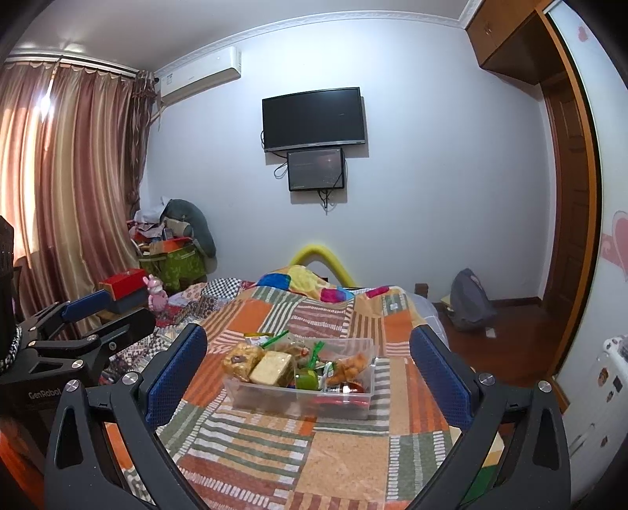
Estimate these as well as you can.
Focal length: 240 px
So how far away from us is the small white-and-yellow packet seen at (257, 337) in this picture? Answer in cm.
46.3 cm

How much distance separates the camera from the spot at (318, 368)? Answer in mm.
411 mm

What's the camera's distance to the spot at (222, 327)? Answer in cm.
79.7 cm

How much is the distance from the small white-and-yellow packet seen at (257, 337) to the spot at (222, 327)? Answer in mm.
396 mm

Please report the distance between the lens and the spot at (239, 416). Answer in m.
0.359 m

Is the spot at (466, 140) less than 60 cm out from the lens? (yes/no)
no

